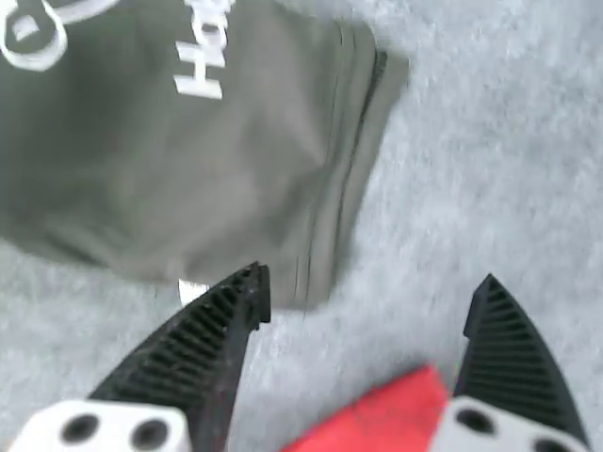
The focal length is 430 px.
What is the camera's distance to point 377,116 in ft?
0.692

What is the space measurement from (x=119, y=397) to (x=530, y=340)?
0.287 feet

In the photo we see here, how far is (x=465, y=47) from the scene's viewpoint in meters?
0.203

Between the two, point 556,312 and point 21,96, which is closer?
point 21,96

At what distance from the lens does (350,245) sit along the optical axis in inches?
9.20

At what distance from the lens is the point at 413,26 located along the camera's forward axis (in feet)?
0.654

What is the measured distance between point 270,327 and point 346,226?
0.074 m

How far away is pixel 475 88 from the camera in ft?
0.687

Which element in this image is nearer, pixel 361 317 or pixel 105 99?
pixel 105 99

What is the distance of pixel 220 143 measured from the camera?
0.213 metres

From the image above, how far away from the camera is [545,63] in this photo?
0.681ft

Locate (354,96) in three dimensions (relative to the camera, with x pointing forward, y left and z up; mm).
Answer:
(207, -28, 60)

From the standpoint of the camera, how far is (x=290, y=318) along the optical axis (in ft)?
0.808

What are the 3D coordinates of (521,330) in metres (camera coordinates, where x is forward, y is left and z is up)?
(0.100, -0.052, -0.026)

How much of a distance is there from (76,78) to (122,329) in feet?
0.450

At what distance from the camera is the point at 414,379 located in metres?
0.255

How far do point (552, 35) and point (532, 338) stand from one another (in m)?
0.171

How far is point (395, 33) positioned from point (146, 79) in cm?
11.9

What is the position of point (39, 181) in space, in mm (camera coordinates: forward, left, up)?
(219, 131, 20)

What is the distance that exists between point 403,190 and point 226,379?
156mm
